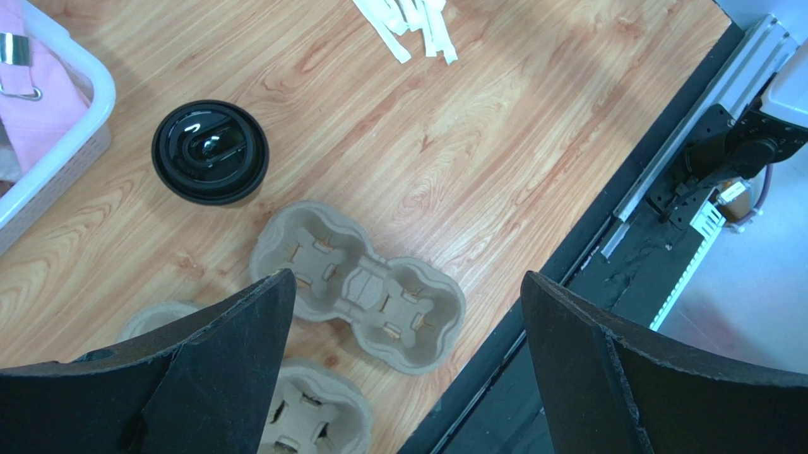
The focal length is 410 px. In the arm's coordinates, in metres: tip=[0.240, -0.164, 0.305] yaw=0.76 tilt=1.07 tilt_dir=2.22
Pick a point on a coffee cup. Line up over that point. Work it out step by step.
Coffee cup: at (209, 152)
Going straight down, the gripper lands at: (353, 296)
Error right in the picture ~ -0.124 m
Error up in the picture ~ 0.109 m
Picture right, in the arm's axes = (cos(yaw), sin(yaw)) = (cos(0.76), sin(0.76)) = (0.725, 0.689)
Picture up, in the arm's axes = (-sin(yaw), cos(yaw)) = (-0.689, 0.725)
Move = error right * picture right + error up * picture up = -0.124 * (0.725, 0.689) + 0.109 * (-0.689, 0.725) = (-0.165, -0.006) m
New position = tip + move = (0.240, -0.164) + (-0.165, -0.006) = (0.075, -0.170) m
Length of the move = sqrt((-0.165)**2 + (-0.006)**2) = 0.165 m
Lined up before the move (within 0.02 m)? 0.165 >= 0.02, so no
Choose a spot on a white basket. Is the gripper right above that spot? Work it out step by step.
White basket: at (95, 90)
Going straight down, the gripper lands at: (353, 296)
Error right in the picture ~ -0.208 m
Error up in the picture ~ 0.150 m
Picture right, in the arm's axes = (cos(yaw), sin(yaw)) = (cos(0.76), sin(0.76)) = (0.725, 0.689)
Picture up, in the arm's axes = (-sin(yaw), cos(yaw)) = (-0.689, 0.725)
Move = error right * picture right + error up * picture up = -0.208 * (0.725, 0.689) + 0.150 * (-0.689, 0.725) = (-0.254, -0.035) m
New position = tip + move = (0.240, -0.164) + (-0.254, -0.035) = (-0.014, -0.199) m
Length of the move = sqrt((-0.254)**2 + (-0.035)**2) = 0.256 m
Lined up (within 0.02 m)? 0.256 >= 0.02, so no
